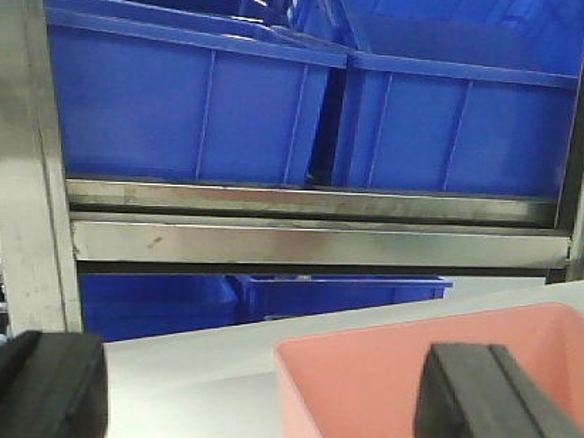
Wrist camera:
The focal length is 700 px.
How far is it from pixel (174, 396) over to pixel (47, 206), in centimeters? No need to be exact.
20 cm

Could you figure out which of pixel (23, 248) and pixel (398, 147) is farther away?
pixel (398, 147)

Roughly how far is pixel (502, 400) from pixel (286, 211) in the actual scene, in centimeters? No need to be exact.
66 cm

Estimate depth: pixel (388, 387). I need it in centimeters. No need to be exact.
53 cm

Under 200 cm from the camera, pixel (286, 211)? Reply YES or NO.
YES

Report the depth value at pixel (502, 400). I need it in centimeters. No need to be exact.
10 cm

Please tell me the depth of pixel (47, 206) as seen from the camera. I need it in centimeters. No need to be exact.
59 cm

